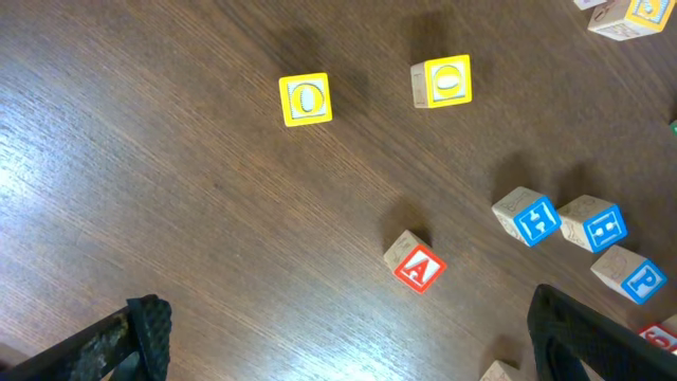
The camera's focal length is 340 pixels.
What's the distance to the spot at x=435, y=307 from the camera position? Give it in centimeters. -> 29.7 cm.
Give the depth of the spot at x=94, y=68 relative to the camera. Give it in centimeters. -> 22.7 cm.
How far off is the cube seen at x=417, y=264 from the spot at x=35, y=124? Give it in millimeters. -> 283 mm.
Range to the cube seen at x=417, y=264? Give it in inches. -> 9.9 in.
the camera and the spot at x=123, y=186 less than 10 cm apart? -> Nope.
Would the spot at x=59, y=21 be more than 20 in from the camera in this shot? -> Nope.
